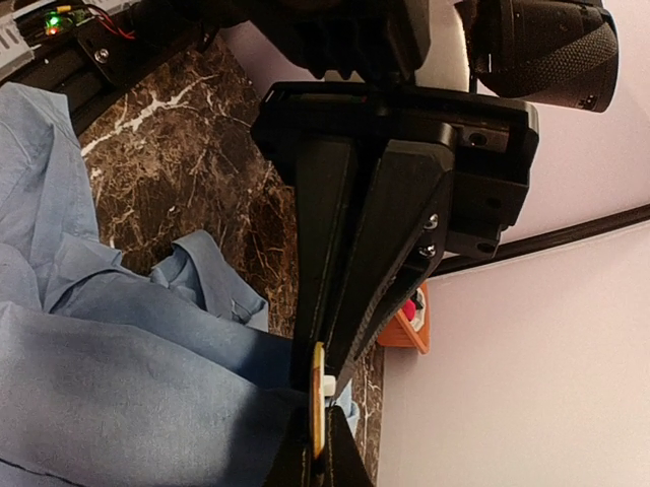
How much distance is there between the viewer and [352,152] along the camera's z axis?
99 mm

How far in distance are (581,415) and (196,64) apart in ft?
2.86

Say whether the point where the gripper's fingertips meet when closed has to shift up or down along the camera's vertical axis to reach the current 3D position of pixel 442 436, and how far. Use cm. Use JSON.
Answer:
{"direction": "down", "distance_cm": 33.8}

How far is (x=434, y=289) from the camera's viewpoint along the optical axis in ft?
2.77

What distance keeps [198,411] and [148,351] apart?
28 mm

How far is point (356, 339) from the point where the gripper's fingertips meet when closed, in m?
0.03

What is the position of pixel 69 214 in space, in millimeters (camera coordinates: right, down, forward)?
(-164, -20, 191)

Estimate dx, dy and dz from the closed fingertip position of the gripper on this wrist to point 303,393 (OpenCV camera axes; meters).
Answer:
(-0.004, -0.008, 0.003)

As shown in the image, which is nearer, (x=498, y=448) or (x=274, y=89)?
(x=274, y=89)

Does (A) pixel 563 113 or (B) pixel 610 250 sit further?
(B) pixel 610 250

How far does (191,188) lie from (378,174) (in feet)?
0.96

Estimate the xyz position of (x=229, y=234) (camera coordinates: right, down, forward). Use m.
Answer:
(-0.097, -0.010, 0.382)

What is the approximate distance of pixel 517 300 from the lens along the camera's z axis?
2.310ft

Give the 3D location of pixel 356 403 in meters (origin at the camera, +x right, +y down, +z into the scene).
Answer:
(0.074, 0.283, 0.573)

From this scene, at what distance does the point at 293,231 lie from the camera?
1.686ft

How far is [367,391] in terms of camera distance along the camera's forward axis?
2.052ft

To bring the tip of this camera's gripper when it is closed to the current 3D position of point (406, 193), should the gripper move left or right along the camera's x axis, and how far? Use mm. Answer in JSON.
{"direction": "right", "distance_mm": 24}

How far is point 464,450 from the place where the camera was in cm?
55.7

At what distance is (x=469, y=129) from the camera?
9.6 centimetres

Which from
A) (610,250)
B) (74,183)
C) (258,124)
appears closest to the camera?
(258,124)

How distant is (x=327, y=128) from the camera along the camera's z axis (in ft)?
0.34

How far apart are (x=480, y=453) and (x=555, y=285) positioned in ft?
1.34

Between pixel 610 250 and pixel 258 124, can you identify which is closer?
pixel 258 124

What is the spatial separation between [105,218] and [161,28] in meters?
0.20

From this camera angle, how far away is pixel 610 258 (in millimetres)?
622

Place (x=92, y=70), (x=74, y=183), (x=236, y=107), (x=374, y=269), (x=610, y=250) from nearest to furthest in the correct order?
(x=374, y=269), (x=74, y=183), (x=92, y=70), (x=236, y=107), (x=610, y=250)
